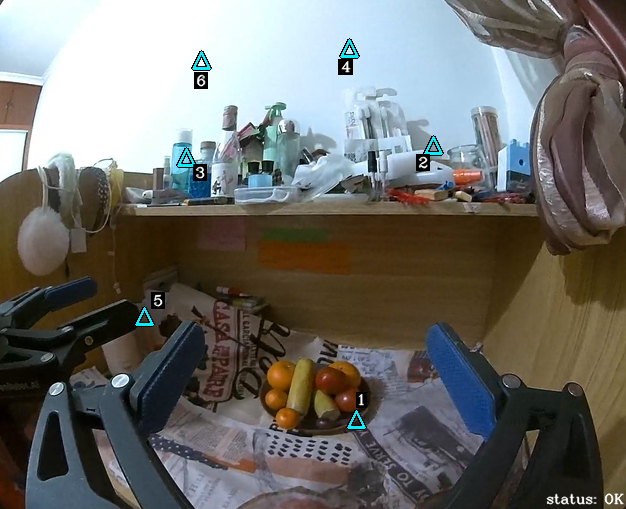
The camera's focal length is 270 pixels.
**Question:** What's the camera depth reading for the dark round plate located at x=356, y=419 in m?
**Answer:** 0.351

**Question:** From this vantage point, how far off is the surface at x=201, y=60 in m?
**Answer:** 0.571

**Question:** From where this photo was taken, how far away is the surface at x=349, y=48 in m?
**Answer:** 0.476

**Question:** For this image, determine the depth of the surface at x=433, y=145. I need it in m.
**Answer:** 0.474

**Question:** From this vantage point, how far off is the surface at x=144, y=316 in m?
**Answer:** 0.514

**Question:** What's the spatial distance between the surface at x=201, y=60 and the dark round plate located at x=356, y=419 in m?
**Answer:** 0.935

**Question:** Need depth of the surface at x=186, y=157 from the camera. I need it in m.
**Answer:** 0.497

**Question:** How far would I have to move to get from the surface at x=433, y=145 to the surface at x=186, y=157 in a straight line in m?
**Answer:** 0.518

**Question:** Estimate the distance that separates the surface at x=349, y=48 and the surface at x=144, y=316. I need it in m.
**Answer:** 0.778

